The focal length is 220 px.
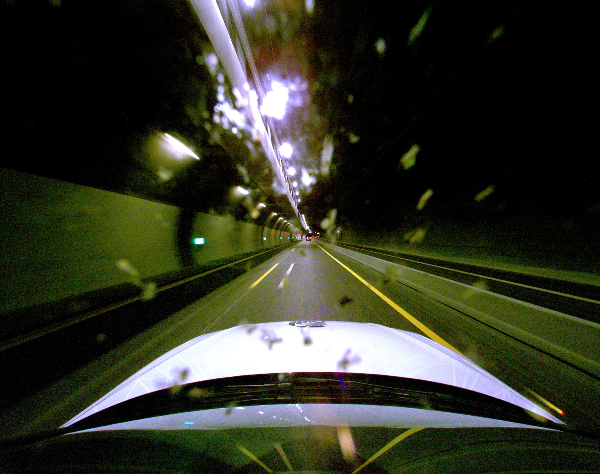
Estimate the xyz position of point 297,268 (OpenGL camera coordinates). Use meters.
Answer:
(-0.33, -1.57, -10.89)

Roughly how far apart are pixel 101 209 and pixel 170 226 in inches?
142

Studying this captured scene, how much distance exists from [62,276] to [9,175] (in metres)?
2.55

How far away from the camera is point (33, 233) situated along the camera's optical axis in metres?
5.29

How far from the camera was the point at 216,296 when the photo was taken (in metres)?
5.98

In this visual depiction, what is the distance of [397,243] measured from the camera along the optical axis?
25.7 meters

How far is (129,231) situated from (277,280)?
567cm

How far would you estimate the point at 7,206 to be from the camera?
4.79 metres

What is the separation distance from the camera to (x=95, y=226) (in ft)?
22.4

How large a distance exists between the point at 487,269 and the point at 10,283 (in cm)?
1511

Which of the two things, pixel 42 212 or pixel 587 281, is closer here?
pixel 42 212

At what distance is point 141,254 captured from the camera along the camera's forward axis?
28.4 ft

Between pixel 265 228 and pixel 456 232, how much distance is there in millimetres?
23632

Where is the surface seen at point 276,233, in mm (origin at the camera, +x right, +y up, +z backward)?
(-5634, 341, -45137)

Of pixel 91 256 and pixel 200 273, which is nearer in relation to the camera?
pixel 91 256

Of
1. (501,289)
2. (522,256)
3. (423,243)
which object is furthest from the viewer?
(423,243)

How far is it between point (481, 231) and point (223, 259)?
54.5 feet

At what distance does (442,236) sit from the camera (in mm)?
17266

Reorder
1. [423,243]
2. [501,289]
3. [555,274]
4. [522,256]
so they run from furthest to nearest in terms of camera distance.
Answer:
[423,243]
[522,256]
[555,274]
[501,289]

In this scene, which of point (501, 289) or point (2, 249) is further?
point (501, 289)

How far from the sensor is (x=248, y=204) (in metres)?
20.6

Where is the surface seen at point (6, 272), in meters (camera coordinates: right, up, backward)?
(-6.32, -0.76, -4.77)

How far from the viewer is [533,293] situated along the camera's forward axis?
5.68 metres
